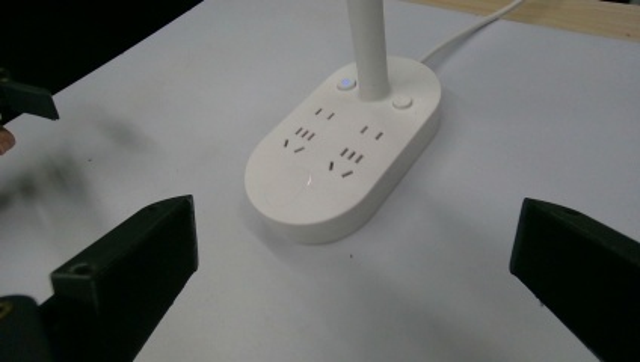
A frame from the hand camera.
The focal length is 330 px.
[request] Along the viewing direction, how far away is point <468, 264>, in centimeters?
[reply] 19.6 cm
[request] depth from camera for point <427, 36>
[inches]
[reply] 13.3 in
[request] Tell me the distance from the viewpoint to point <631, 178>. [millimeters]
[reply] 203 mm
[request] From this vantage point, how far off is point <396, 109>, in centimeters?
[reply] 24.3 cm
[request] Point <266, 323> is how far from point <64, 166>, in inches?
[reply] 11.8 in
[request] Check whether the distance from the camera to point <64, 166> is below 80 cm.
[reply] yes
